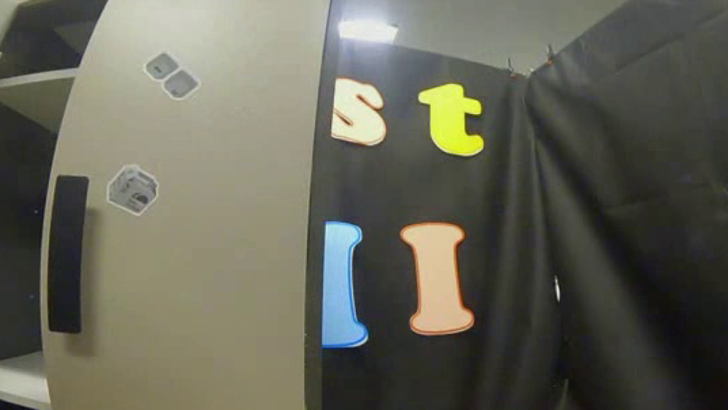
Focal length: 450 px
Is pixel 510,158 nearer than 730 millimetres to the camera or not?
Nope
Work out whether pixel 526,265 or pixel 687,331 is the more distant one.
Pixel 526,265
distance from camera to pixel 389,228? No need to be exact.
About 1007 millimetres
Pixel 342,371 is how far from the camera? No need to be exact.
About 917 millimetres
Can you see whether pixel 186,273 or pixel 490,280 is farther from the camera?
Pixel 490,280
